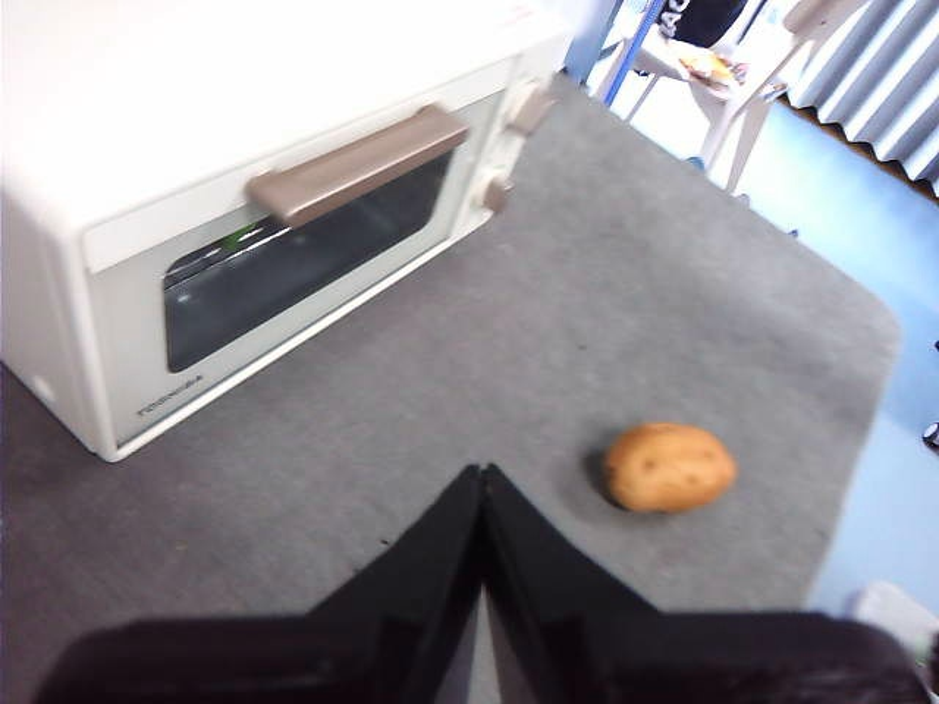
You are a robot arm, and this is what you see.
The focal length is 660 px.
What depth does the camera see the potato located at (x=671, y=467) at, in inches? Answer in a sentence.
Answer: The camera sees the potato located at (x=671, y=467) at a depth of 17.8 in.
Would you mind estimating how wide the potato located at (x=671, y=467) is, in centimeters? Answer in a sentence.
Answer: The real width of the potato located at (x=671, y=467) is roughly 6.2 cm.
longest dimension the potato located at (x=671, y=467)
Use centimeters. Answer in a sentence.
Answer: The actual length of the potato located at (x=671, y=467) is close to 9.5 cm.
